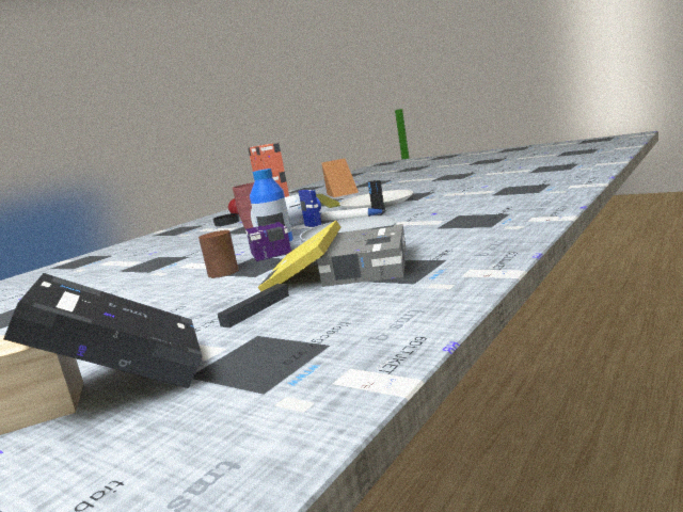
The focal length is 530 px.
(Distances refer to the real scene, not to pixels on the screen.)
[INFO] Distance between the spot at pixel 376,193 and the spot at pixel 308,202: 0.120 metres
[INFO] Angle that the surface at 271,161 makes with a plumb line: 1°
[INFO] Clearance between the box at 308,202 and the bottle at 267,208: 0.062 metres
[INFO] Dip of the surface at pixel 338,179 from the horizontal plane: 48°
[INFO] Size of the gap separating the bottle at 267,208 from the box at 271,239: 0.015 metres
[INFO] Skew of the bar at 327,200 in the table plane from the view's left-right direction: 77°
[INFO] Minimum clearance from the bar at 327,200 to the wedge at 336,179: 0.010 metres
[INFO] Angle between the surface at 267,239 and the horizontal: 90°
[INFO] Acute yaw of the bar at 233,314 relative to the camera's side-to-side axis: 54°
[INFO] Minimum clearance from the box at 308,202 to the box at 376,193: 0.100 metres
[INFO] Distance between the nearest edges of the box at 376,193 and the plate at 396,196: 0.024 metres
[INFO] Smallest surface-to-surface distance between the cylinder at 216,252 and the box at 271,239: 0.033 metres
